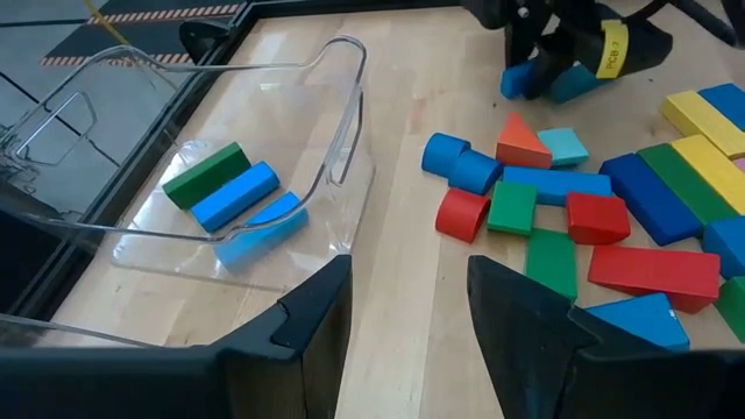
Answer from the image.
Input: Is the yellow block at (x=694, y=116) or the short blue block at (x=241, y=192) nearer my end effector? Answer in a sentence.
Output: Weighing the yellow block at (x=694, y=116) against the short blue block at (x=241, y=192), the one closer to the hand is the short blue block.
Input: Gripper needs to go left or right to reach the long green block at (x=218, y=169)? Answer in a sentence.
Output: To reach the long green block at (x=218, y=169), the hand has to go left.
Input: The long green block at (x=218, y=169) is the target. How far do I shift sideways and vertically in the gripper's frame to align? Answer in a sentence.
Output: The in-plane displacement from the gripper axis to the long green block at (x=218, y=169) amounts to 15.0 cm to the left and 2.1 cm down.
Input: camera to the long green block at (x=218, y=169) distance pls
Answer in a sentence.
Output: Measured from the camera, the long green block at (x=218, y=169) is 33.3 cm away.
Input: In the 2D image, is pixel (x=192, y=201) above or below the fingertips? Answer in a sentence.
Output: In the 2D image, pixel (x=192, y=201) is above the fingertips.
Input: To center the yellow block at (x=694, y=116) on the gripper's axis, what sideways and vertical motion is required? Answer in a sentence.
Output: In the end effector's frame, pointing the fingers straight at the yellow block at (x=694, y=116) calls for a shift of 23.5 cm to the right and 2.7 cm up.
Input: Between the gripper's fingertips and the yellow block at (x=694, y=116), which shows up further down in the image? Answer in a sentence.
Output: The gripper's fingertips are further down in the image.
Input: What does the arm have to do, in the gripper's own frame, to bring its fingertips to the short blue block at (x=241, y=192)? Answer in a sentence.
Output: The hand-frame displacement from the fingertips to the short blue block at (x=241, y=192) is 12.4 cm to the left, 3.6 cm down and 20.6 cm forward.
